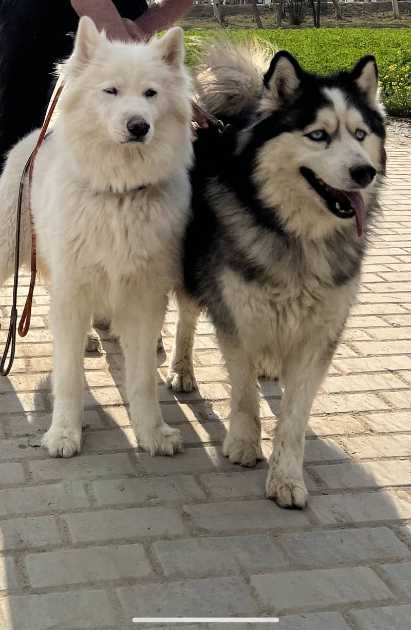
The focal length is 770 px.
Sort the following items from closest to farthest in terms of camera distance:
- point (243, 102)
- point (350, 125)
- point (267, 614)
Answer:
1. point (267, 614)
2. point (350, 125)
3. point (243, 102)

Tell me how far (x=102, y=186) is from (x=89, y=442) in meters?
1.18

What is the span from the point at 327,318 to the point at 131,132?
1121 mm

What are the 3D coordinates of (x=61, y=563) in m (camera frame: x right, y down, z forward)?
(-0.50, 0.86, 2.68)

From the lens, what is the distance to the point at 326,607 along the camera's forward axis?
2541 mm

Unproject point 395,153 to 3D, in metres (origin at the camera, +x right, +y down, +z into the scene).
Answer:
(2.48, -2.11, 10.10)

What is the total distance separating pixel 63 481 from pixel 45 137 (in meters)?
1.72

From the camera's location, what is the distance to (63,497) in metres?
3.10

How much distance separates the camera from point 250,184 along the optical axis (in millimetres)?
3266

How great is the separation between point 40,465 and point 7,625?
1033 millimetres

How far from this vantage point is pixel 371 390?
4.19 meters

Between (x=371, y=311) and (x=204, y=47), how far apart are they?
214 centimetres

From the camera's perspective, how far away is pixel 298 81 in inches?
123

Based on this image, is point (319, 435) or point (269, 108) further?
point (319, 435)

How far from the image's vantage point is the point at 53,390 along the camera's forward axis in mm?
3576

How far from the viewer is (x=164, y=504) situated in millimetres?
3104

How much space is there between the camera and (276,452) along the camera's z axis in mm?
3322

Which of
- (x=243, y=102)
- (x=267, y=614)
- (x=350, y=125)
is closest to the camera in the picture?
(x=267, y=614)

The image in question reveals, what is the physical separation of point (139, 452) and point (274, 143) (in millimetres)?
1496

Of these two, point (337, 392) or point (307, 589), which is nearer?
point (307, 589)

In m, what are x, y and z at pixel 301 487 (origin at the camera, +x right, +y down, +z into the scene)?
(0.40, 0.71, 3.19)

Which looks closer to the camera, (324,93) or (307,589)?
(307,589)

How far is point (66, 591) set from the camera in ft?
8.29
